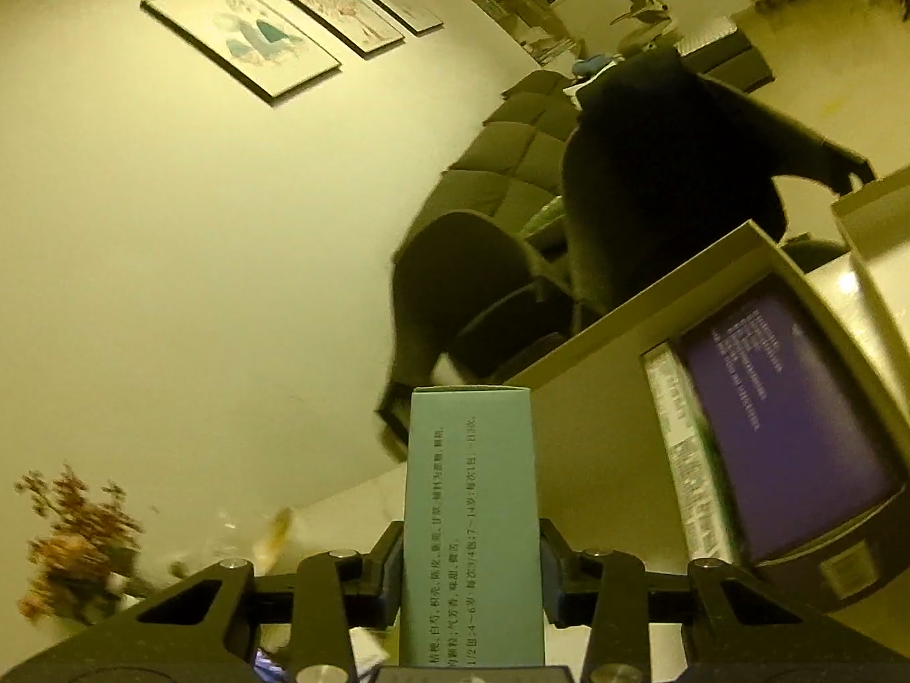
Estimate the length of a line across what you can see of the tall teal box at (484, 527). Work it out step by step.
Physical size ≈ 3.1 cm
Edge pixels: (404, 527), (539, 527)
Apparent size = 539 − 404 = 135 px
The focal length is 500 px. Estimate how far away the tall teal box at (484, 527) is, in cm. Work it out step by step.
Distance = focal length × physical size / apparent size = 500 × 3.1 / 135 = 11.5 cm
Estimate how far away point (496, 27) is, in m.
2.983
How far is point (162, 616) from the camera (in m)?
0.066
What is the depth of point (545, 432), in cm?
33.4
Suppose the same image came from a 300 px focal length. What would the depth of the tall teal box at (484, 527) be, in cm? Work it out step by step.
Distance = focal length × physical size / apparent size = 300 × 3.1 / 135 = 6.9 cm
